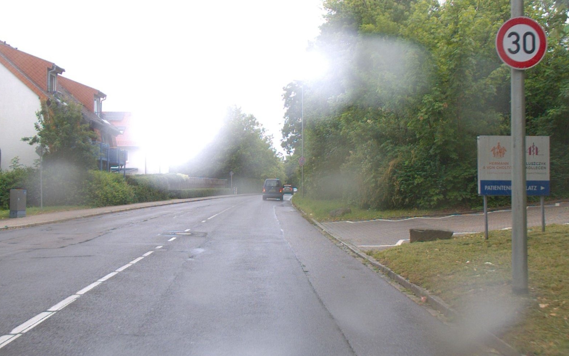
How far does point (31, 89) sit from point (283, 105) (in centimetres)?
3805

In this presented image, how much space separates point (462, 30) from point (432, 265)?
381 cm

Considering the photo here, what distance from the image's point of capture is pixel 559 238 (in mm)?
11746

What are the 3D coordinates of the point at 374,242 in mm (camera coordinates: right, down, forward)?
(2265, 1545, 14728)

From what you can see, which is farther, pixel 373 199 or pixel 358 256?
pixel 373 199

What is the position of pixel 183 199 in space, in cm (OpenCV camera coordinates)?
(-957, 189, 5479)

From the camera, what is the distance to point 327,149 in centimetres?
3655

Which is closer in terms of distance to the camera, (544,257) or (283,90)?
(544,257)

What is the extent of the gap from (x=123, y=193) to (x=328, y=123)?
46.1 feet

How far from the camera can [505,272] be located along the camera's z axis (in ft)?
27.6

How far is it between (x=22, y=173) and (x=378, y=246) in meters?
26.3

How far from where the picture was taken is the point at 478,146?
41.7 ft

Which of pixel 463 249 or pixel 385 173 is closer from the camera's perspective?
pixel 463 249

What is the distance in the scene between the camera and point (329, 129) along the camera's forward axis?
105 ft

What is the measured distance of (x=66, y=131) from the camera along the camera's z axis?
1272 inches

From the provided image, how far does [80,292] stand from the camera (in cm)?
776

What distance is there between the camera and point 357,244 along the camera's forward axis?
1477 centimetres

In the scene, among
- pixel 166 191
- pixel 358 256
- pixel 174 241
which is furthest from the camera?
pixel 166 191

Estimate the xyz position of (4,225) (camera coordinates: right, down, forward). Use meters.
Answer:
(-10.19, 1.65, 20.95)

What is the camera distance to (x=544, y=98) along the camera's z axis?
73.9 feet

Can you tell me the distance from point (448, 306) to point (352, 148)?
25.1 meters

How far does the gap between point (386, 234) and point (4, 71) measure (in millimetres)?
29657

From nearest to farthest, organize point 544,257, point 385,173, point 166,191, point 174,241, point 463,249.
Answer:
point 544,257 → point 463,249 → point 174,241 → point 385,173 → point 166,191
